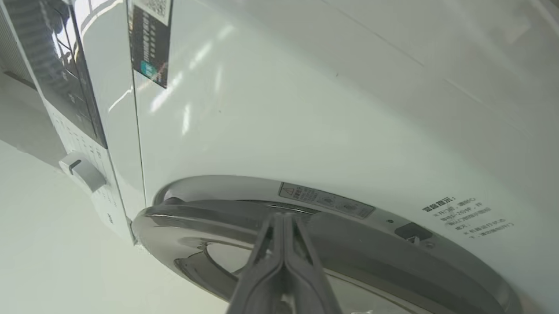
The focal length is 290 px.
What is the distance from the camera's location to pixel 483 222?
15.0 centimetres

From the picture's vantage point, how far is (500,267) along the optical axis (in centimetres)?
16.8

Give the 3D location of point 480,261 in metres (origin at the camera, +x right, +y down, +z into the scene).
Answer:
(0.124, 0.064, 0.168)

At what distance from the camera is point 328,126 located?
148 mm

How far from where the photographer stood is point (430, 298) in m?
0.14

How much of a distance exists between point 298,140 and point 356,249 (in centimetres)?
6.6

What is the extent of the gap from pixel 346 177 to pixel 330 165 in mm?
12

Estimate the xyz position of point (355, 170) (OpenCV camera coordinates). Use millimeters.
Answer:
(42, 8, 159)

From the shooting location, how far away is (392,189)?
0.516 ft

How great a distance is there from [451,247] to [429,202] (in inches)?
1.54

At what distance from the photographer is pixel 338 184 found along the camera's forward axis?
169mm

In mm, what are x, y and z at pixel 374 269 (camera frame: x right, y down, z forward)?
(48, 57, 139)

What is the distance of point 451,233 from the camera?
6.41 inches

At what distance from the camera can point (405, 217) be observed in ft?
0.54

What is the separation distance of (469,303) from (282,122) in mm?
141

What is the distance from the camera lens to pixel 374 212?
167 millimetres
